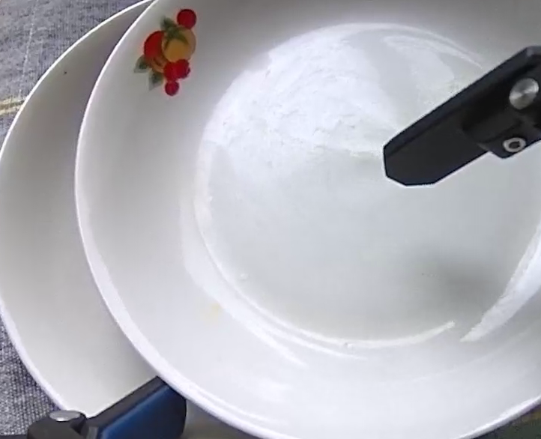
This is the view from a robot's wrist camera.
Q1. Is the camera more than 80 mm away from point <334, 77>? Yes or no?
A1. yes

Q2. Depth comparison between point <55, 54> and point <410, 301>: which is farther?
A2. Between point <55, 54> and point <410, 301>, the greater distance from the camera belongs to point <55, 54>.

Q3. quick q: point <524, 275> farther from cam than point <88, 10>? Yes or no?
A3. no

Q4. I'd like to know the distance between point <410, 301> and point <88, 10>.
A4. Point <88, 10> lies at a distance from point <410, 301> of about 201 mm.

